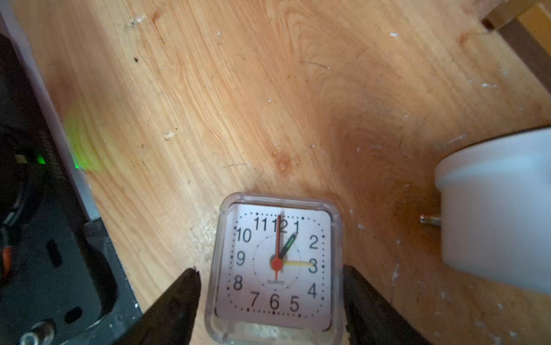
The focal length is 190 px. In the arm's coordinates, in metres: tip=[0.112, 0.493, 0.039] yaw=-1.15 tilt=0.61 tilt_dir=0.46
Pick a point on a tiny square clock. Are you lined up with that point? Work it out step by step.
Tiny square clock: at (275, 262)
Spot straight below the gripper: (270, 277)
Offset right in the picture ≈ 0.002 m
Offset up in the picture ≈ 0.007 m
Picture right, in the arm's axes = (cos(yaw), sin(yaw)) = (cos(-1.15), sin(-1.15)) = (0.408, -0.913)
Picture up, in the arm's axes = (-sin(yaw), cos(yaw)) = (0.913, 0.408)
Move = offset right × picture right + offset up × picture up = 0.002 × (0.408, -0.913) + 0.007 × (0.913, 0.408) = (0.007, 0.001) m
Goal = tip + move = (0.112, 0.493) + (0.007, 0.001) = (0.119, 0.494) m
Length of the move = √(0.007² + 0.001²) = 0.007 m
Lined up (within 0.02 m)? 0.007 < 0.02, so yes
